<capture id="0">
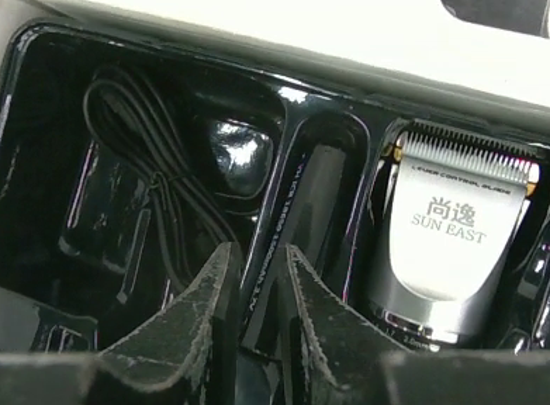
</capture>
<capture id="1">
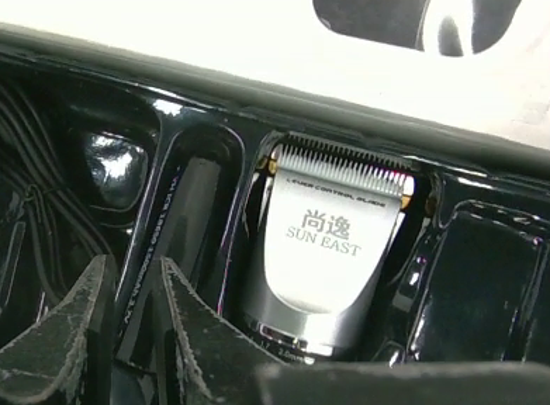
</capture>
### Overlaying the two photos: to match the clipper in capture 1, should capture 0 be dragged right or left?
left

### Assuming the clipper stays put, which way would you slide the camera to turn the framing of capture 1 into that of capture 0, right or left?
left

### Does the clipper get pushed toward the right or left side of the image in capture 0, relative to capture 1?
right

